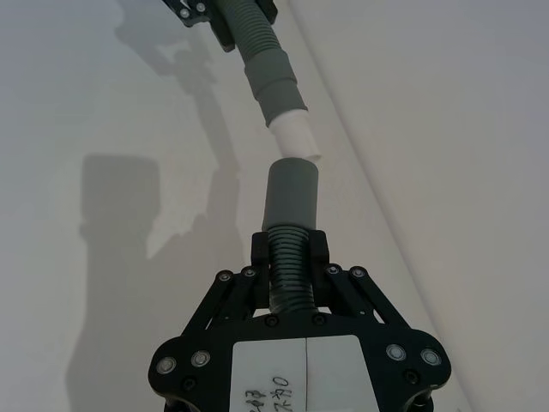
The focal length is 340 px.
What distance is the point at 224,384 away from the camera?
0.097 m

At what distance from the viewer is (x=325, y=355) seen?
0.104m

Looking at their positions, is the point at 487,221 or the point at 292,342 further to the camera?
the point at 487,221

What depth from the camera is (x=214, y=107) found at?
0.316 meters

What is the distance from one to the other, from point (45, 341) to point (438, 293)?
18.20 inches

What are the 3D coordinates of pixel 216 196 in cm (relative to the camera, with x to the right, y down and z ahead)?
(-5.0, -0.8, 28.3)

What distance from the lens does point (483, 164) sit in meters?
0.390

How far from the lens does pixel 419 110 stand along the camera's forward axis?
0.428m

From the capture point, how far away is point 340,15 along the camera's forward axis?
0.477 m

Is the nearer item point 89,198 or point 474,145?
point 89,198

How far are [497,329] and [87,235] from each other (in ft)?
1.558

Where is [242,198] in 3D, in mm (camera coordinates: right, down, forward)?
(-30, -6, 297)

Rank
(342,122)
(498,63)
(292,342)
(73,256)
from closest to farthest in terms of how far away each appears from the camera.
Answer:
(292,342) → (73,256) → (498,63) → (342,122)

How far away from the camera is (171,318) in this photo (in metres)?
0.228

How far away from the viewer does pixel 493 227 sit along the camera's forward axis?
0.399 metres

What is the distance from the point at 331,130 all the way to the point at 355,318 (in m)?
0.366

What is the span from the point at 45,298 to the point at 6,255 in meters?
0.033

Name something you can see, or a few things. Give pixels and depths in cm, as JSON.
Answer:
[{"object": "plain grey cuff", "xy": [292, 193], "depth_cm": 17.5}]
